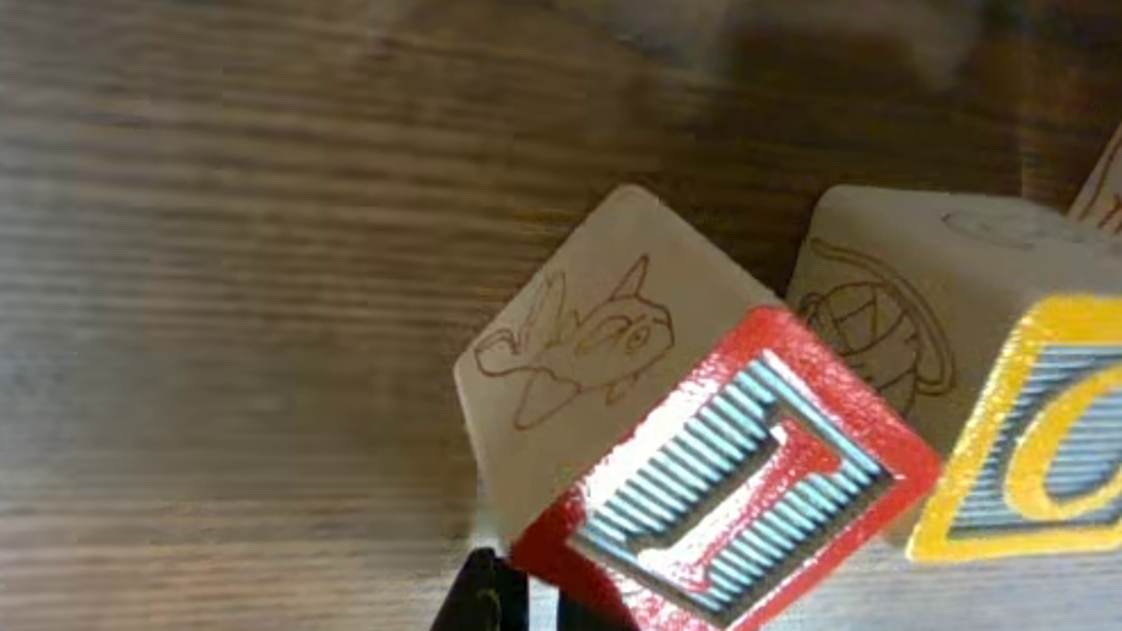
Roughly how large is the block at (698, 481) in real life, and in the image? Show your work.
Real size ≈ 4.2 cm
Endpoints: (513, 300), (808, 589)
Size in pixels = √((808 - 513)² + (589 - 300)²) = 413 px
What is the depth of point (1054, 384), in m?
0.068
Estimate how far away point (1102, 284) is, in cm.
6.6
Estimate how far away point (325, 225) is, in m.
0.076
